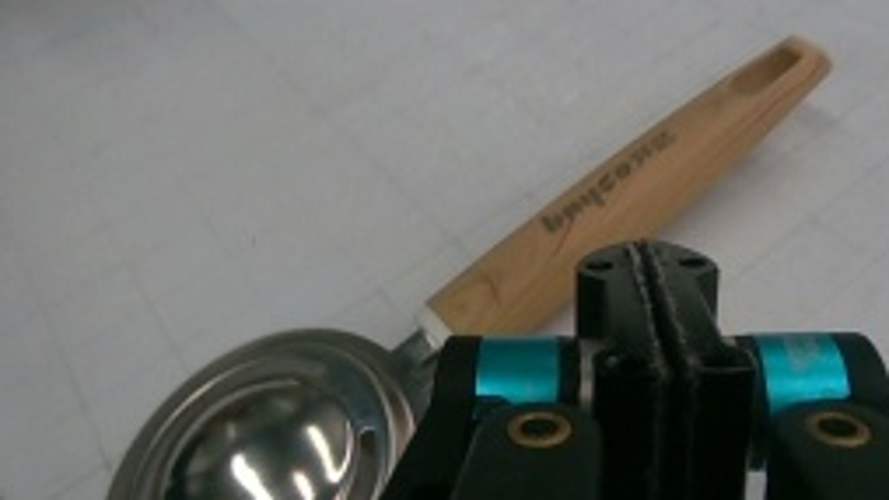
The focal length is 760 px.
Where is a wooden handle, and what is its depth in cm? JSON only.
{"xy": [505, 295], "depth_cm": 17.4}
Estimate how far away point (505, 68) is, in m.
0.249
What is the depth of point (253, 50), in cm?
27.3
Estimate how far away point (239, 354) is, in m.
0.180
